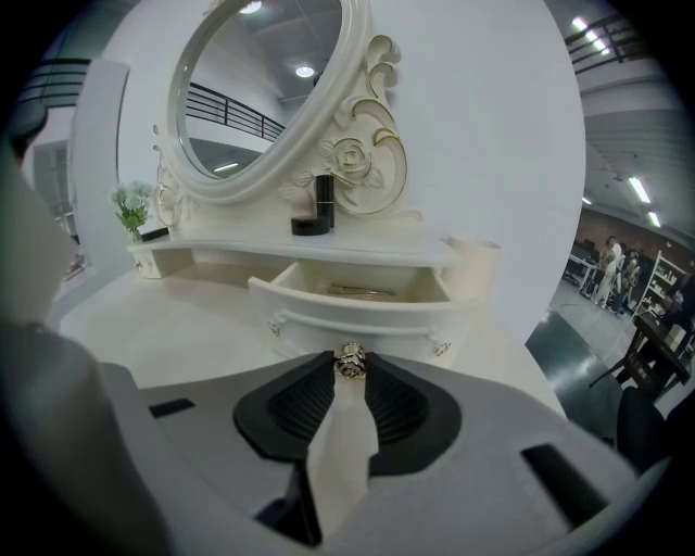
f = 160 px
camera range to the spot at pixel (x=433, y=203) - 243 mm.
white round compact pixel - Not visible.
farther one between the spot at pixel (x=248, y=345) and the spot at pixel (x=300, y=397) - The spot at pixel (x=248, y=345).
